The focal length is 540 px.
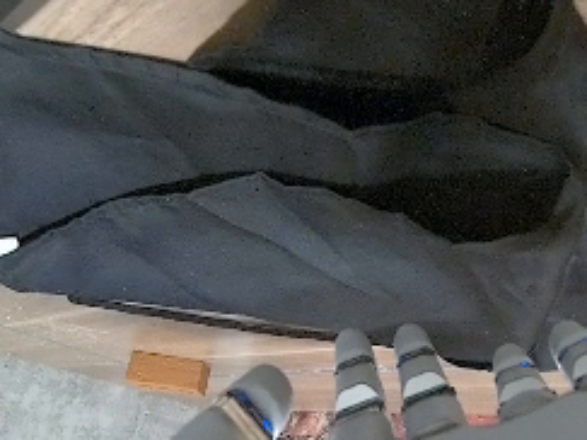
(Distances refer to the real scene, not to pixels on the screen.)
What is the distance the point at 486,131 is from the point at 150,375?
67.1 cm

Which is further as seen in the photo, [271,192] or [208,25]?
[271,192]

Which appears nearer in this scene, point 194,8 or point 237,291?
point 194,8

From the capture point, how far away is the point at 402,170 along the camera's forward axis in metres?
0.24

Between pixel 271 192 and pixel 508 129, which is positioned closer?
pixel 508 129

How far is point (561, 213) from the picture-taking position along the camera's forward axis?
9.05 inches

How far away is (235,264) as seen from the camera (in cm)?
35.6

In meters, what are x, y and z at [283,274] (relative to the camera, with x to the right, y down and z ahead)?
(-0.004, 0.034, 0.356)

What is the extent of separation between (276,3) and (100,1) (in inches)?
2.70

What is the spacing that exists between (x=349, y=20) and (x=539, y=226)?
0.13 metres

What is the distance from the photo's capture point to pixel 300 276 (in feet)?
1.17

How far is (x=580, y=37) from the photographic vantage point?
17.3 cm

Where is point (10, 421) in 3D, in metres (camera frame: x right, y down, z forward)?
(-0.496, 0.337, 0.999)

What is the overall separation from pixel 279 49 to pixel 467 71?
68 millimetres

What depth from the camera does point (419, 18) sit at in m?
0.18

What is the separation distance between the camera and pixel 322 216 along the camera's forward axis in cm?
28.3

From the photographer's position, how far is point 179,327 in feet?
2.02

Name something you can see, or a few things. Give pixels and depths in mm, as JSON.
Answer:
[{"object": "cloth", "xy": [329, 163], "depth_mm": 252}]
